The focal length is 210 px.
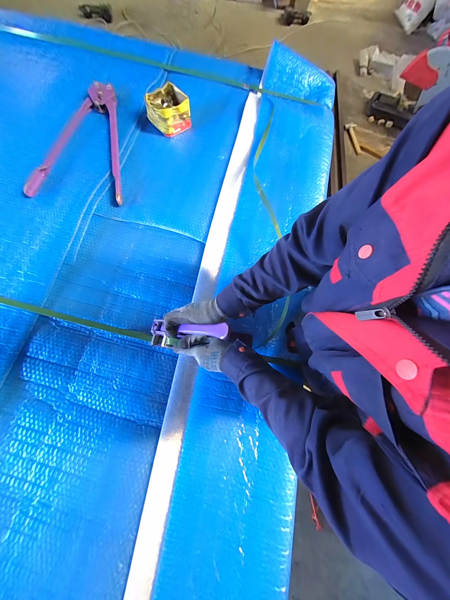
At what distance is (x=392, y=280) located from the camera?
0.18 m

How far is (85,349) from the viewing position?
1.740ft

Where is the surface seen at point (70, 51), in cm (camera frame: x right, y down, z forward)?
(-62.6, -100.4, 84.4)

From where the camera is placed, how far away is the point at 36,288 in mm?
554

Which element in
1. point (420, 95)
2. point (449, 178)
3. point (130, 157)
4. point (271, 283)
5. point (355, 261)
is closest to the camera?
point (449, 178)

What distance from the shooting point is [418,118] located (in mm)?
202

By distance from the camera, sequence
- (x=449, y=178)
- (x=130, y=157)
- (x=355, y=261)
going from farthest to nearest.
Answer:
(x=130, y=157)
(x=355, y=261)
(x=449, y=178)

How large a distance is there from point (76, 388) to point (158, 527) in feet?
1.14

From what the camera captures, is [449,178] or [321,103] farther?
[321,103]

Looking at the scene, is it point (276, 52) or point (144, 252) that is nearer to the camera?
point (144, 252)

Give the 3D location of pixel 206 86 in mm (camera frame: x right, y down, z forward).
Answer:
(-71, -830, 810)

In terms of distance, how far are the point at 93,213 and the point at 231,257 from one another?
1.427 feet

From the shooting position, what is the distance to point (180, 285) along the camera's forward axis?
1.908 feet

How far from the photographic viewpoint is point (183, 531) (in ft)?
1.40

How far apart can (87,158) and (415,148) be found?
83.9 cm

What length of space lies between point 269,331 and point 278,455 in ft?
0.90

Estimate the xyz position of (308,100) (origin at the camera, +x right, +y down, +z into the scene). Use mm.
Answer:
(328, -781, 816)

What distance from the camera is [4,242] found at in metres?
0.58

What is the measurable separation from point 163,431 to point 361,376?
435 mm

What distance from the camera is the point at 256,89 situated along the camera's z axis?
804 mm

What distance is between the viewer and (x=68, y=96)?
2.584ft

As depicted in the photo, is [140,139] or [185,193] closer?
[185,193]

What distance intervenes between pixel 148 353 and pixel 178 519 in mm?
350
